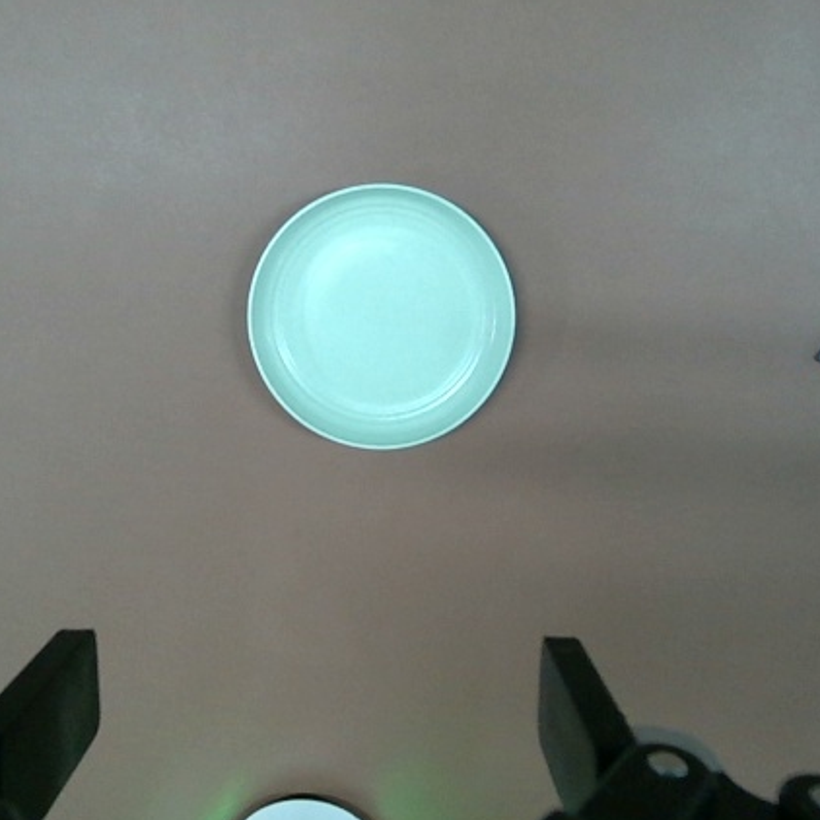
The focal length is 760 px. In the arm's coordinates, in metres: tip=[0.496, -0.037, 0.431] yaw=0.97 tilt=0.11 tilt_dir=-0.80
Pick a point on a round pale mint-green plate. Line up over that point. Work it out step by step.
Round pale mint-green plate: at (381, 294)
Where the gripper would land: (366, 359)
Error right in the picture ~ 0.013 m
Error up in the picture ~ 0.050 m
Picture right, in the arm's axes = (cos(yaw), sin(yaw)) = (cos(0.97), sin(0.97)) = (0.565, 0.825)
Picture up, in the arm's axes = (-sin(yaw), cos(yaw)) = (-0.825, 0.565)
Move = error right * picture right + error up * picture up = 0.013 * (0.565, 0.825) + 0.050 * (-0.825, 0.565) = (-0.034, 0.039) m
Goal = tip + move = (0.496, -0.037) + (-0.034, 0.039) = (0.462, 0.002) m
Distance to move = sqrt((-0.034)**2 + 0.039**2) = 0.052 m
Lined up before moving (within 0.02 m)? 0.052 >= 0.02, so no
